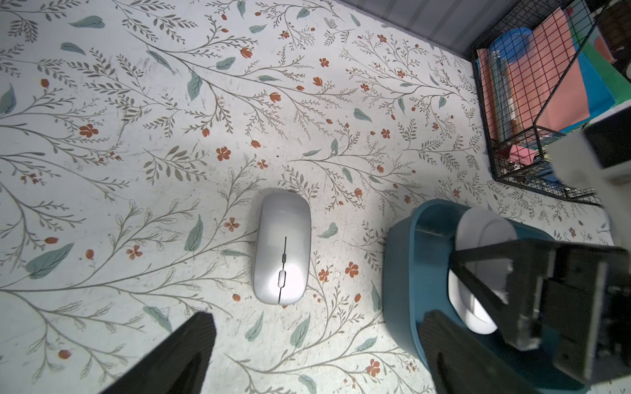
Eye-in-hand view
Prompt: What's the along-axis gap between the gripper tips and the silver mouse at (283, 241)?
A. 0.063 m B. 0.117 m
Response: B

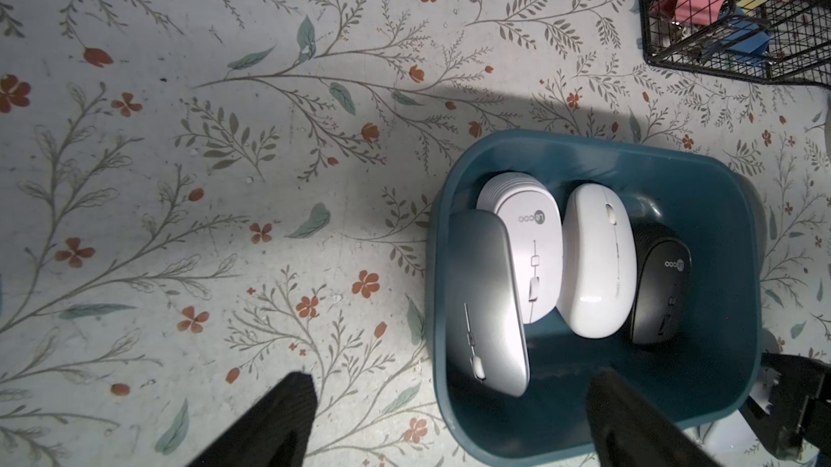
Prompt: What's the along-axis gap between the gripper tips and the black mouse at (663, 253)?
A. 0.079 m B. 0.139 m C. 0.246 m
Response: B

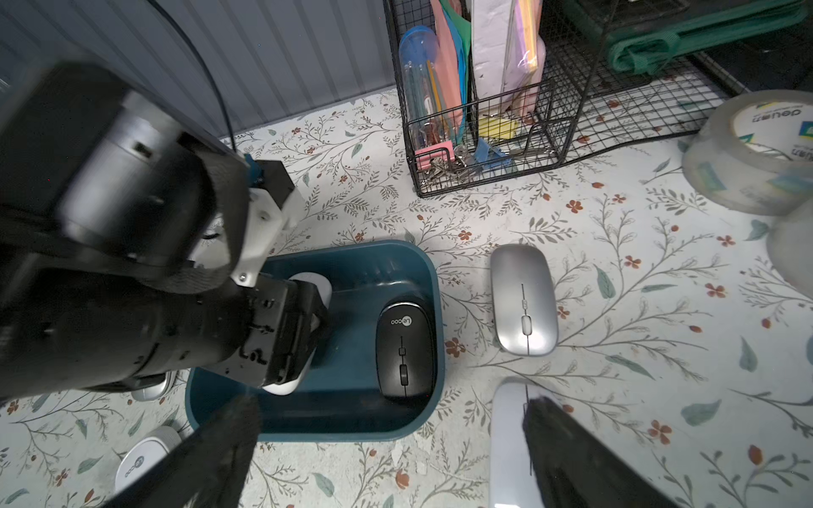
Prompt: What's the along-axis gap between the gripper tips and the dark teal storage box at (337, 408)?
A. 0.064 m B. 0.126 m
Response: B

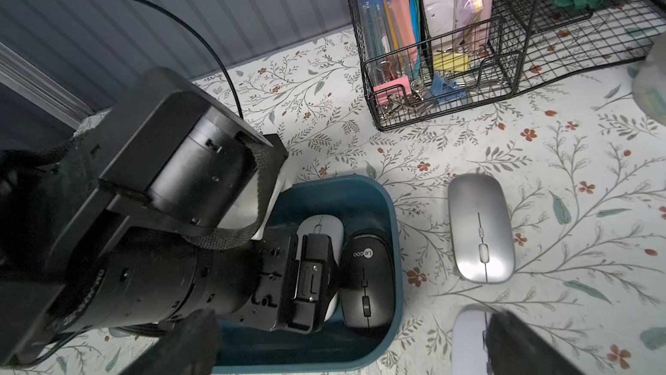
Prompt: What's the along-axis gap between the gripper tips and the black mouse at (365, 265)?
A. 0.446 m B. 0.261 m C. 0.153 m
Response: C

